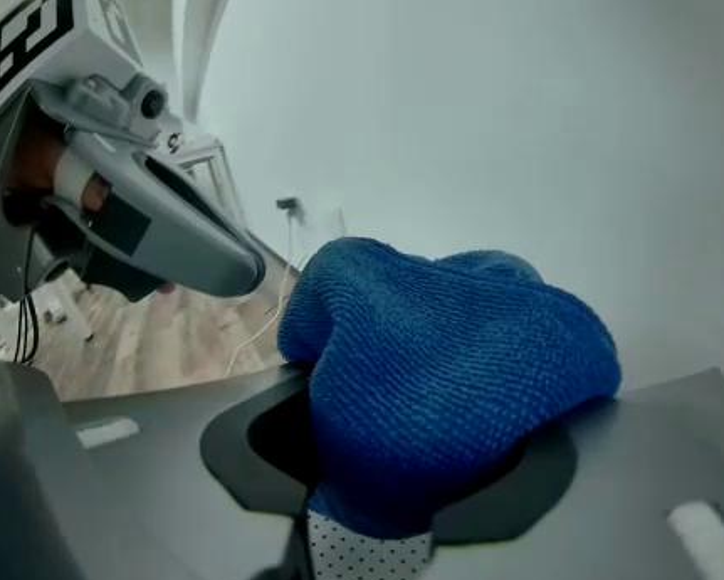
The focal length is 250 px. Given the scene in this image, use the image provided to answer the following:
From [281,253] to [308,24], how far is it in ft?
3.16

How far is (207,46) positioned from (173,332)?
5.716 ft

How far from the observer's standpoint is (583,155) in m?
0.17

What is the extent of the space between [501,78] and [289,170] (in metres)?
0.68

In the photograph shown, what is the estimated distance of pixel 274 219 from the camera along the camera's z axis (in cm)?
106.9

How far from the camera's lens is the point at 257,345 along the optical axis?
33.53 inches

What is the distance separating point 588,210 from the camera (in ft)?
0.64

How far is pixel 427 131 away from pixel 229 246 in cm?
31.8

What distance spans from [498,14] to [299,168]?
0.61m

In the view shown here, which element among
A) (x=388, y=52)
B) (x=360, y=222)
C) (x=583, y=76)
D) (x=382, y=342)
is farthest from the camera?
(x=360, y=222)

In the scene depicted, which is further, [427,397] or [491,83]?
[491,83]

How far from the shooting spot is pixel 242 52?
27.16 inches

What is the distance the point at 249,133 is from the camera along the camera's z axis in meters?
0.93

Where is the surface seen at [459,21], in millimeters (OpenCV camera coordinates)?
(106, -309, 178)

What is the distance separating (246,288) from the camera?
12.6 centimetres

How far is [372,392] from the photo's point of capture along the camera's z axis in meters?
0.07

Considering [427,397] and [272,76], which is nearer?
[427,397]

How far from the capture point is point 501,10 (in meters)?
0.14

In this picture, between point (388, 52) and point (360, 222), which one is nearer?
point (388, 52)

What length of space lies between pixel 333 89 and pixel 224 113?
3.997ft

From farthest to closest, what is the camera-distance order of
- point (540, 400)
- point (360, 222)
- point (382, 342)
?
point (360, 222) → point (382, 342) → point (540, 400)

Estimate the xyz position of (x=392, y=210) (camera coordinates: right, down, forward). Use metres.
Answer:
(0.054, -0.144, 0.448)

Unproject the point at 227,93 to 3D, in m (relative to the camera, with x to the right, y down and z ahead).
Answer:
(-0.733, -0.957, 1.001)
